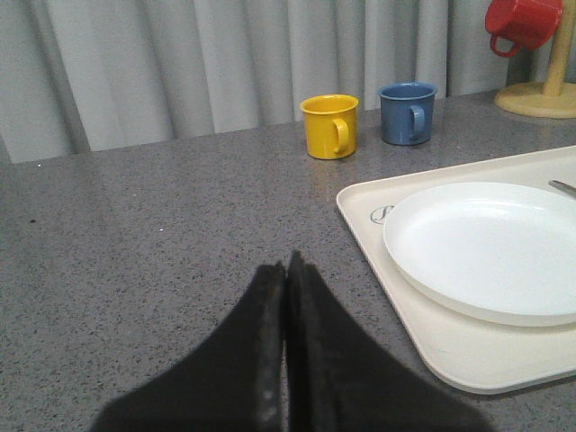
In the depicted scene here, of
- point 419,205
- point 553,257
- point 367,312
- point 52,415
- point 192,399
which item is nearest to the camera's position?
point 192,399

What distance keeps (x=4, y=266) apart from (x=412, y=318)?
396 millimetres

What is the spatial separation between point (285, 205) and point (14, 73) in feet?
1.538

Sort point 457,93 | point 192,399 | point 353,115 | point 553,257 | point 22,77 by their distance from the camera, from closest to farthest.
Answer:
point 192,399
point 553,257
point 353,115
point 22,77
point 457,93

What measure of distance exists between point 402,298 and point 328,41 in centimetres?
49.3

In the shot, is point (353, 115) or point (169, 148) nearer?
point (353, 115)

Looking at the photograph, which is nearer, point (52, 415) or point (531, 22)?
point (52, 415)

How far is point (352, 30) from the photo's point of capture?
0.721 meters

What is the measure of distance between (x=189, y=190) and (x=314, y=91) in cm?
29.9

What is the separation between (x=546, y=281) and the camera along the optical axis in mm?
342

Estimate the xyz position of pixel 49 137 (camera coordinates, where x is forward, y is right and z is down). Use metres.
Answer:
(0.702, -0.377, -0.093)

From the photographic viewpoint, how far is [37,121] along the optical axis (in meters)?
0.689

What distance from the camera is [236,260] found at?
1.351ft

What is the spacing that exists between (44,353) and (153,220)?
18.7 centimetres

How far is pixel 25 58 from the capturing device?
64.7cm

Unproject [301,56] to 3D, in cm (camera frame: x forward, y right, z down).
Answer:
(70.6, 2.1, -22.3)

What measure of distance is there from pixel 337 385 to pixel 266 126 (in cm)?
70.0

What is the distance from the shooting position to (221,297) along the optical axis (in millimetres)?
368

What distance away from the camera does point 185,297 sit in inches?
14.67

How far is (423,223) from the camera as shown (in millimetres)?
428

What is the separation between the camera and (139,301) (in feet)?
1.232

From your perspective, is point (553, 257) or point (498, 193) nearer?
point (553, 257)

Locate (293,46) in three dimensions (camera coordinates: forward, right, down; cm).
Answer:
(70.0, 0.8, -23.7)
